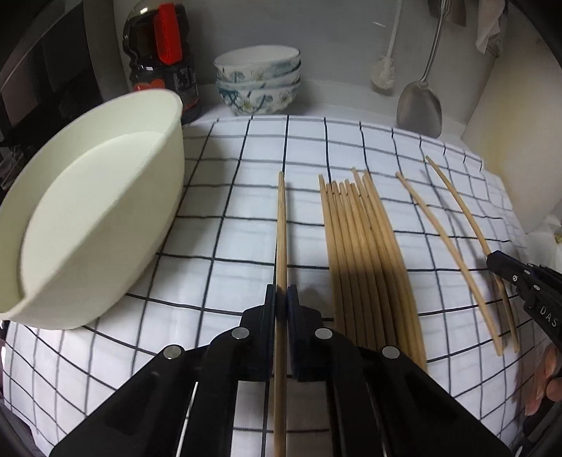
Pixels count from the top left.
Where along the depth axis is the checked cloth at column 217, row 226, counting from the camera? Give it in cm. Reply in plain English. Looking through the camera, the checked cloth at column 217, row 226 is about 17 cm away.
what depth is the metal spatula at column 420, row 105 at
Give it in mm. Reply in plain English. The metal spatula at column 420, row 105 lies at roughly 240 mm from the camera.
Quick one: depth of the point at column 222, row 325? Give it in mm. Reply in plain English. The camera sees the point at column 222, row 325 at a depth of 127 mm.
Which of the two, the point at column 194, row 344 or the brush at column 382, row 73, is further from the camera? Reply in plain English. Of the point at column 194, row 344 and the brush at column 382, row 73, the camera is farther from the brush at column 382, row 73.
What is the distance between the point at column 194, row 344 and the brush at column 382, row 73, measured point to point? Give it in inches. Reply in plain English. The point at column 194, row 344 and the brush at column 382, row 73 are 17 in apart.
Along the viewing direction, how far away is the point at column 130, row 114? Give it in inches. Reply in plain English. The point at column 130, row 114 lies at roughly 8 in from the camera.
